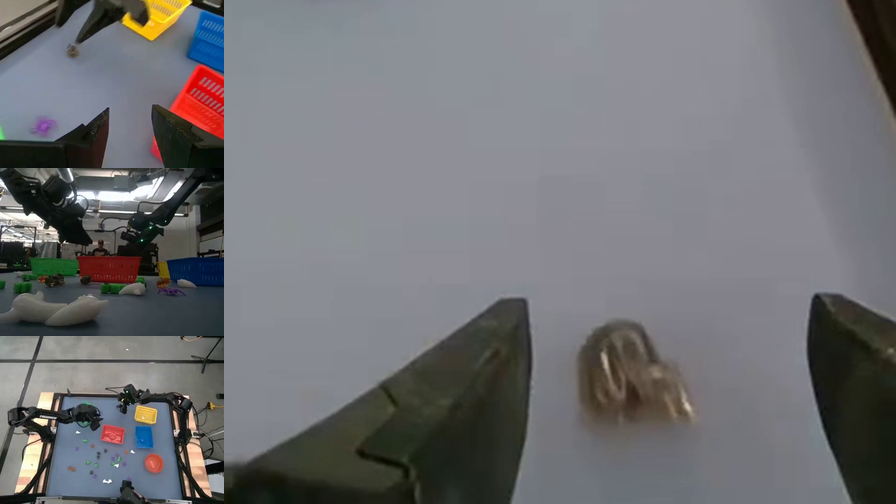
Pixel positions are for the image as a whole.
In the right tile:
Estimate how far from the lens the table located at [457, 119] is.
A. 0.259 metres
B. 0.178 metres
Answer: B.
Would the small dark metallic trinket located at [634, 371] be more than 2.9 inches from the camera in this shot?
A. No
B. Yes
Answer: B.
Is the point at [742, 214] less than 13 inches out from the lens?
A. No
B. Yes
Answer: B.
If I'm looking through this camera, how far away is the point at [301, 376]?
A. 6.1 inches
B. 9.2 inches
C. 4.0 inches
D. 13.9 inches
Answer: A.
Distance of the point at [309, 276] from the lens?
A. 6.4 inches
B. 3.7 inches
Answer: A.
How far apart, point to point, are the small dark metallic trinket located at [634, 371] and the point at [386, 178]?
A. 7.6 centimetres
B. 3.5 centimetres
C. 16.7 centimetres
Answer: A.
